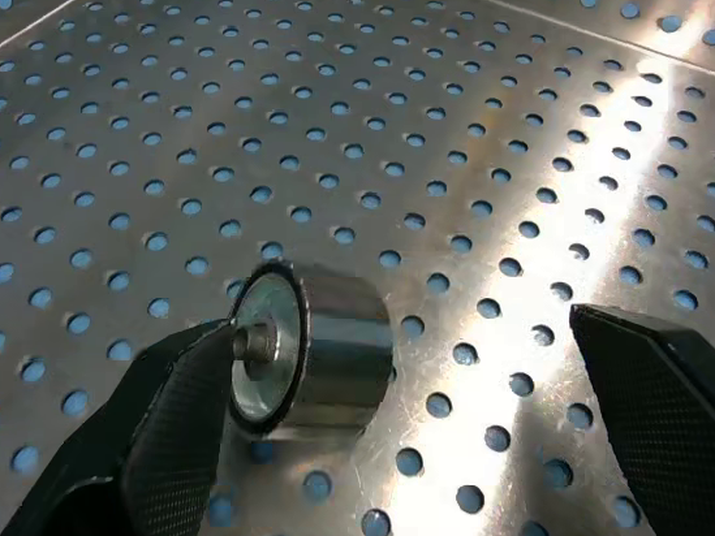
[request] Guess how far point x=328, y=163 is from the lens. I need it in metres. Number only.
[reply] 0.177
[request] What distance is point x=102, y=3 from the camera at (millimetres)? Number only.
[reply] 223
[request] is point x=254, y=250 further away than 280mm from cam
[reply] No
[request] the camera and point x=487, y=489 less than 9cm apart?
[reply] No
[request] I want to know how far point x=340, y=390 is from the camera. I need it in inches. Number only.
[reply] 4.2
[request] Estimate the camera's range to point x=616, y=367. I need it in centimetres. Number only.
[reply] 8.9
